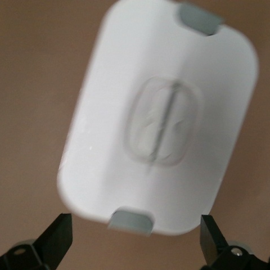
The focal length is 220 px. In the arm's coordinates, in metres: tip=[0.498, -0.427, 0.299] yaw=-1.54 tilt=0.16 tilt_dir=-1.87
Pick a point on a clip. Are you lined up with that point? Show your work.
Clip: at (130, 219)
Spot straight below the gripper: (127, 166)
Offset right in the image ≈ 0.002 m
Offset up in the image ≈ -0.078 m
Image right, in the arm's axes = (cos(yaw), sin(yaw)) = (cos(-1.54), sin(-1.54)) = (0.031, -1.000)
Image up, in the arm's axes = (-sin(yaw), cos(yaw)) = (1.000, 0.031)
Move = offset right × image right + offset up × image up = 0.002 × (0.031, -1.000) + (-0.078) × (1.000, 0.031) = (-0.078, -0.004) m
New position = tip + move = (0.498, -0.427) + (-0.078, -0.004) = (0.420, -0.431) m
Length of the move = √((-0.078)² + (-0.004)²) = 0.078 m
Lined up (within 0.02 m)? 0.078 ≥ 0.02, so no
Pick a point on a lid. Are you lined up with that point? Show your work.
Lid: at (137, 84)
Spot straight below the gripper: (127, 166)
Offset right in the image ≈ 0.018 m
Offset up in the image ≈ 0.117 m
Image right, in the arm's axes = (cos(yaw), sin(yaw)) = (cos(-1.54), sin(-1.54)) = (0.031, -1.000)
Image up, in the arm's axes = (-sin(yaw), cos(yaw)) = (1.000, 0.031)
Move = offset right × image right + offset up × image up = 0.018 × (0.031, -1.000) + 0.117 × (1.000, 0.031) = (0.118, -0.014) m
New position = tip + move = (0.498, -0.427) + (0.118, -0.014) = (0.616, -0.441) m
Length of the move = √(0.118² + (-0.014)²) = 0.119 m
Lined up (within 0.02 m)? 0.119 ≥ 0.02, so no
